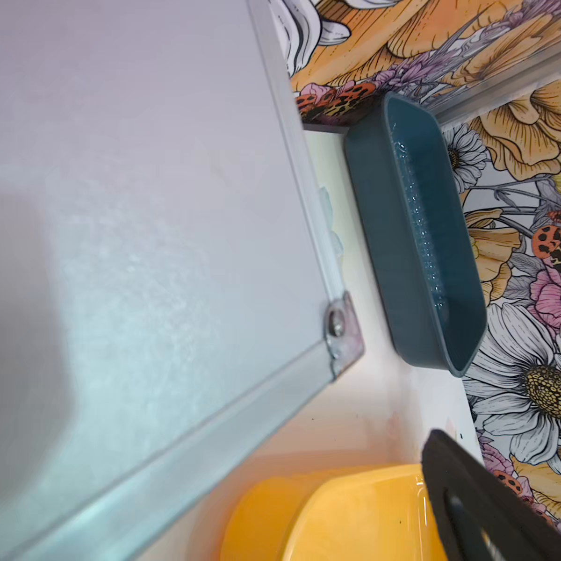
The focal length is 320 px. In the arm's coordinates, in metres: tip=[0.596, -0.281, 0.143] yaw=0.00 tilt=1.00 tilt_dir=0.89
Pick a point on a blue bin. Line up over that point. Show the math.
Blue bin: at (404, 260)
Going straight down, the gripper lands at: (275, 449)
Offset right in the image ≈ 0.301 m
Offset up in the image ≈ 0.132 m
Image right, in the arm's axes = (cos(yaw), sin(yaw)) = (cos(0.00), sin(0.00)) = (1.000, 0.000)
Image up, in the arm's axes = (-sin(yaw), cos(yaw)) = (0.000, 1.000)
Move = offset right × image right + offset up × image up = 0.301 × (1.000, 0.000) + 0.132 × (0.000, 1.000) = (0.301, 0.132) m
Target = tip + move = (0.596, -0.281) + (0.301, 0.132) = (0.897, -0.149) m
Length of the move = √(0.301² + 0.132²) = 0.329 m
Lined up before the move (within 0.02 m)? 0.329 ≥ 0.02, so no
